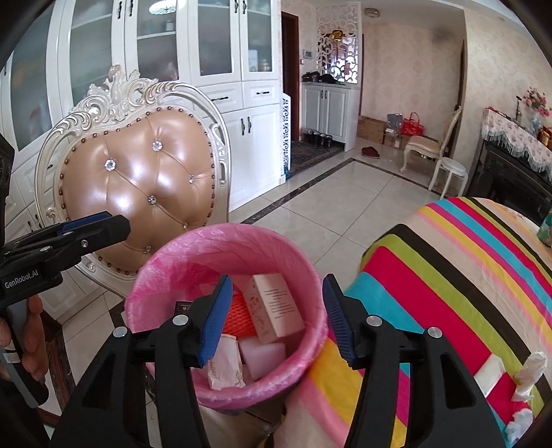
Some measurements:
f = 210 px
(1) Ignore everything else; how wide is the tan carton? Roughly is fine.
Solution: Approximately 0.07m.
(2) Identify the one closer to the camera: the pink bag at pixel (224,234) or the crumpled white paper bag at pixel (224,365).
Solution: The crumpled white paper bag.
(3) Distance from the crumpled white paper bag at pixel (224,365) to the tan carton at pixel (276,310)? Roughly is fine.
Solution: Approximately 0.11m.
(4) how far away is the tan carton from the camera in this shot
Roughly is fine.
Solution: Approximately 0.27m.
